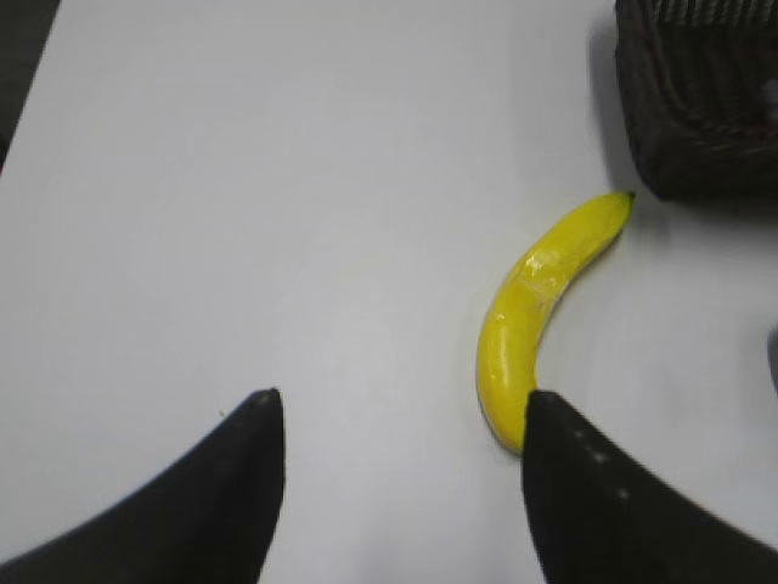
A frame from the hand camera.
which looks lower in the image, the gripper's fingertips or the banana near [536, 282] The gripper's fingertips are lower in the image.
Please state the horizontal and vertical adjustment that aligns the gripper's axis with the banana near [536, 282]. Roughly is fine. Aligning the claw with the banana near [536, 282] in the gripper's frame takes 86 mm to the right and 63 mm down.
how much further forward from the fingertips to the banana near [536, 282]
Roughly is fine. Something like 247 mm.
